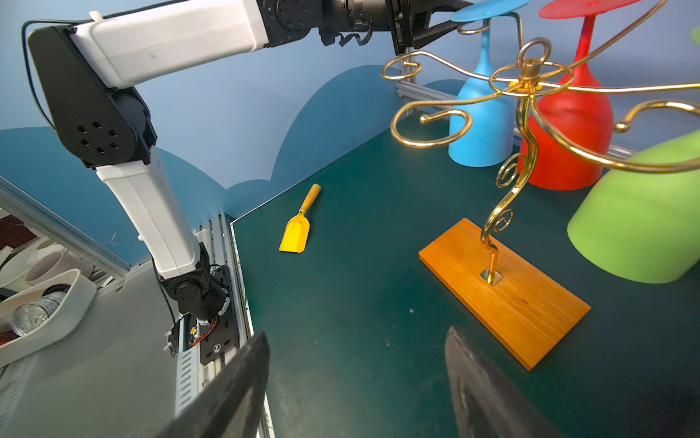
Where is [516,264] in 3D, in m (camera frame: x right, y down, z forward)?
(0.276, 0.091, 0.410)

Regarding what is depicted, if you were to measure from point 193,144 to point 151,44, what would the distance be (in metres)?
0.432

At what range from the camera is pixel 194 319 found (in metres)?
0.529

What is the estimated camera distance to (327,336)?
43.3 cm

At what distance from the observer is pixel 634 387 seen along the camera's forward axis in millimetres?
291

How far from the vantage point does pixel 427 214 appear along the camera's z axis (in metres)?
0.556

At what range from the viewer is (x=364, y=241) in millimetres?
554

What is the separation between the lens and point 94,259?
65.2 cm

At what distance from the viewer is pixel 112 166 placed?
12.12 inches

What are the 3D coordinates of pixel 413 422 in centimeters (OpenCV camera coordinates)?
(8.2, 26.8, 32.5)

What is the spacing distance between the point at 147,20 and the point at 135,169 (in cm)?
16.4

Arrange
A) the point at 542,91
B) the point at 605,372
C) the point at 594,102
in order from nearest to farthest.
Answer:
the point at 542,91 < the point at 594,102 < the point at 605,372

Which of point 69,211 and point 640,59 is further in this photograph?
point 69,211

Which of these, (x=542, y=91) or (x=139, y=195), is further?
(x=139, y=195)

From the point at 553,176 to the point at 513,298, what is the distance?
0.615ft

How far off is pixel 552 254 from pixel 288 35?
517 millimetres

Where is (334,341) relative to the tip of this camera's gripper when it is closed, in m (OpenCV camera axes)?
(-0.030, 0.168, 0.330)

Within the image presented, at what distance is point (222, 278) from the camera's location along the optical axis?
0.578 metres

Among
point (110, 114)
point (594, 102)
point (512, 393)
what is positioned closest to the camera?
point (512, 393)

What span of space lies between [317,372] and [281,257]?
0.264m

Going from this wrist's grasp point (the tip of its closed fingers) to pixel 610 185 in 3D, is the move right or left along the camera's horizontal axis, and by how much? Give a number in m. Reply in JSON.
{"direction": "right", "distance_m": 0.228}

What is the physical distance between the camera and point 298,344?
439 millimetres

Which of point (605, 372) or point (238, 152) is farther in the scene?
point (238, 152)

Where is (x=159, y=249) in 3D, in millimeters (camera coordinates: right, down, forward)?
(-305, 66, 391)

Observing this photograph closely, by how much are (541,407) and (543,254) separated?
0.716 feet

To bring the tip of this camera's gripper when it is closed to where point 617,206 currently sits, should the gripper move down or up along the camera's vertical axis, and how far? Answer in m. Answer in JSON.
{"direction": "up", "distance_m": 0.050}

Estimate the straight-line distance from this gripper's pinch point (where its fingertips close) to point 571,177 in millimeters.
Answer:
319
